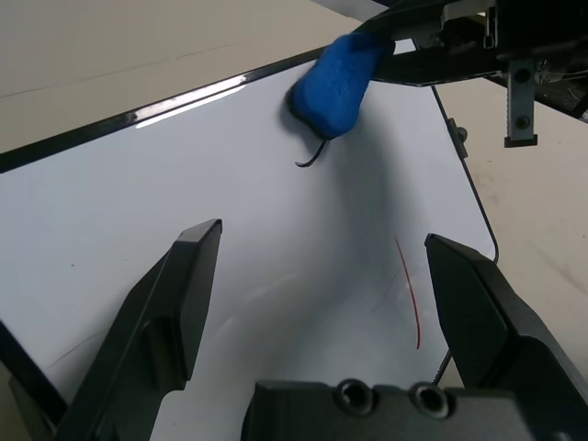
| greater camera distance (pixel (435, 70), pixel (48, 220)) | pixel (435, 70) |
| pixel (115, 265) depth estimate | 0.097 meters |
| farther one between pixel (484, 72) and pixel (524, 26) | pixel (484, 72) |
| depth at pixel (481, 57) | 0.175 meters |
